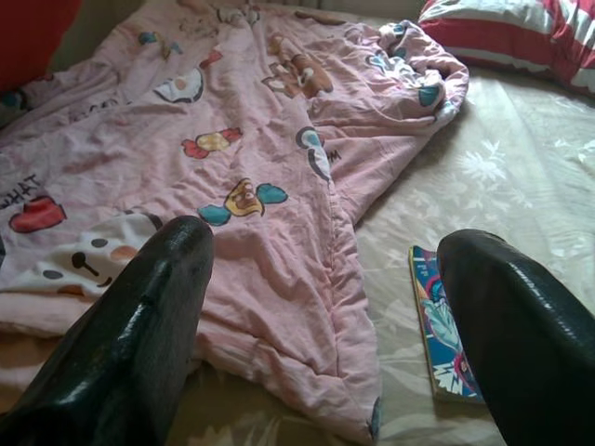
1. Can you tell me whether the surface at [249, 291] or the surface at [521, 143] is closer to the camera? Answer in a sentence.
Weighing the surface at [249, 291] against the surface at [521, 143] for camera distance, the nearer is the surface at [249, 291].
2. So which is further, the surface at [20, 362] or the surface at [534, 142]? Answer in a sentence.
Between the surface at [20, 362] and the surface at [534, 142], the more distant from the lens is the surface at [534, 142].
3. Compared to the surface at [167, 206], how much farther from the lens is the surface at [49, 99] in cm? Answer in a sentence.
The distance from the camera to the surface at [49, 99] exceeds that to the surface at [167, 206] by 22.3 centimeters.
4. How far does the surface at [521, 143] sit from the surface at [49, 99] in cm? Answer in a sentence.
distance from the surface at [49, 99] to the surface at [521, 143] is roughly 97.1 centimeters
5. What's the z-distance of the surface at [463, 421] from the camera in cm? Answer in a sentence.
In camera coordinates, the surface at [463, 421] has a depth of 38.3 centimeters.
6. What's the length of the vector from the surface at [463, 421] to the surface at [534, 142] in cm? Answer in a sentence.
Going straight from the surface at [463, 421] to the surface at [534, 142] covers 66.1 centimeters.
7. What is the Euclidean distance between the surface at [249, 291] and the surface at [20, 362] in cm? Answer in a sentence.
Measured in 3D, the distance from the surface at [249, 291] to the surface at [20, 362] is 22.9 centimeters.
